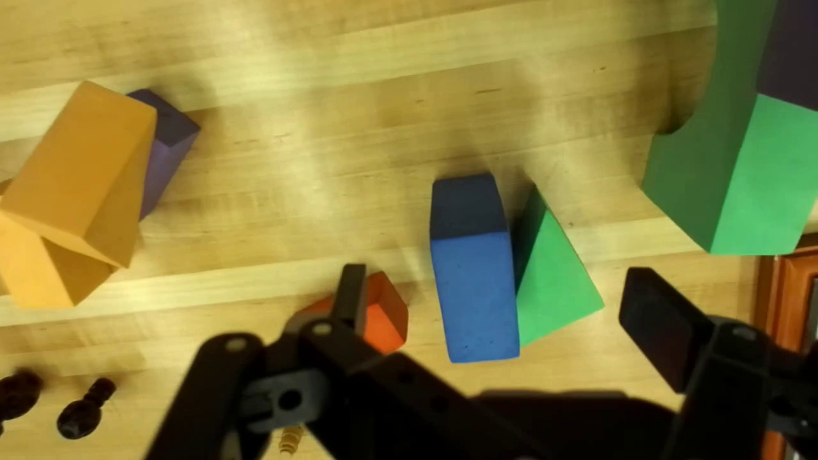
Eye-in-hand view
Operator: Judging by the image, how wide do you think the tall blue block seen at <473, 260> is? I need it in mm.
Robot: Around 36mm, I'd say.
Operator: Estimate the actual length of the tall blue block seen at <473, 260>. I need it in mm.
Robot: It measures roughly 102mm.
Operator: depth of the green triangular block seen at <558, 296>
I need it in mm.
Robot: Around 266mm.
